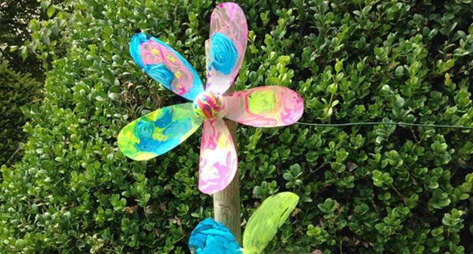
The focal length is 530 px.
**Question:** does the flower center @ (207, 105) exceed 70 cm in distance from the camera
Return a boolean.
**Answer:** true

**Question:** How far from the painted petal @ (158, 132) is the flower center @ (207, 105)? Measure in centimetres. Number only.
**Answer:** 12.8

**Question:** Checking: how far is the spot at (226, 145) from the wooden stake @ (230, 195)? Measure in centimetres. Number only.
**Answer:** 12.2

